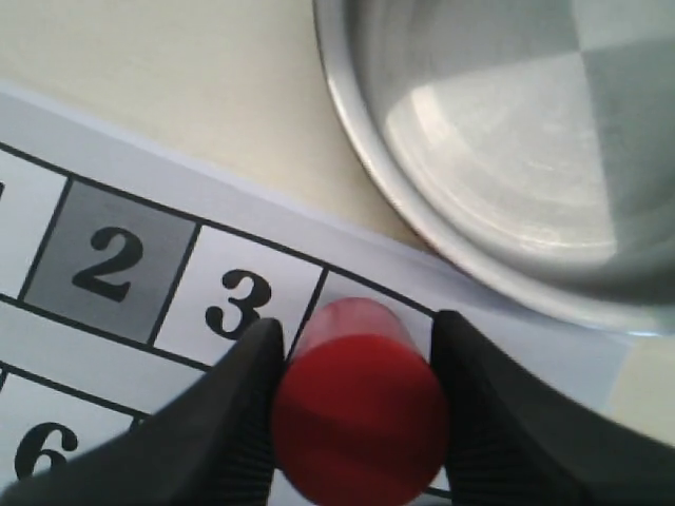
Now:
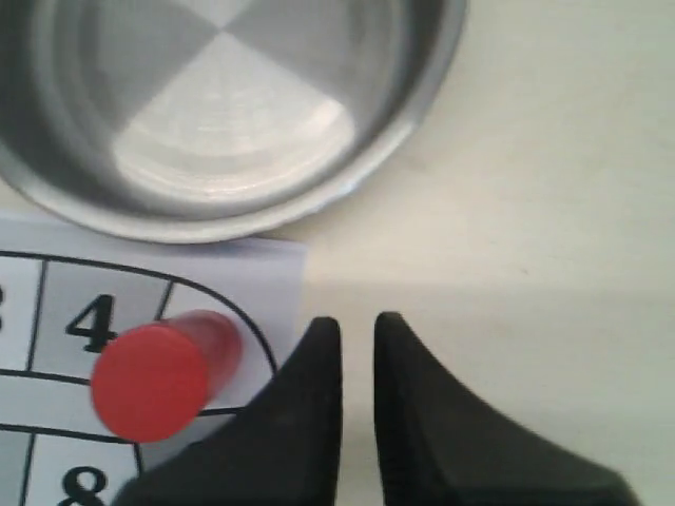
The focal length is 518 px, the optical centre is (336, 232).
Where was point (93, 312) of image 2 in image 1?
hidden
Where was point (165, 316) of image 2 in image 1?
hidden
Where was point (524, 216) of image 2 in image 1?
out of view
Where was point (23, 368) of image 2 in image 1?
hidden
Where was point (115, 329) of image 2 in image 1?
hidden
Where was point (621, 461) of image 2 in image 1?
out of view
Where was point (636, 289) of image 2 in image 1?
out of view
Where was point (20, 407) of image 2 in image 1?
hidden
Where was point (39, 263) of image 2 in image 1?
[316, 270]
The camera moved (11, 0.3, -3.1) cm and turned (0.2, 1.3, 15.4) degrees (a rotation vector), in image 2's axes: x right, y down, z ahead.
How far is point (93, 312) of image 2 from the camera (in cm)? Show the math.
In image 1: hidden, so can't triangulate
Depth by eye ≈ 20.6 cm
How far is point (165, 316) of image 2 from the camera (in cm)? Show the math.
In image 1: hidden, so can't triangulate
Depth by eye ≈ 20.6 cm
